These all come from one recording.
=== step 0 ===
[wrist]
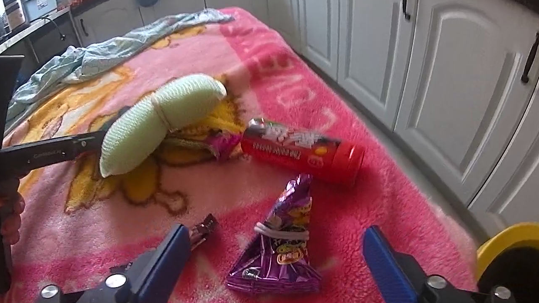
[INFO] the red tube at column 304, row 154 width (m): 0.031
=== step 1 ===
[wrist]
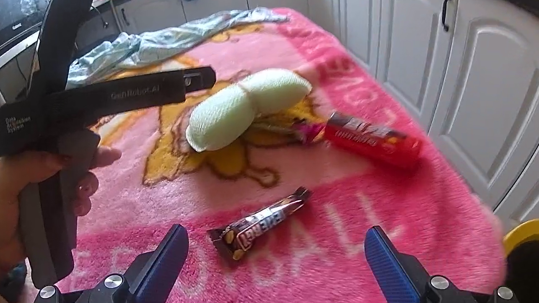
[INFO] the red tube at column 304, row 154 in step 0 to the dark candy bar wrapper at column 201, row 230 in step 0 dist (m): 0.085
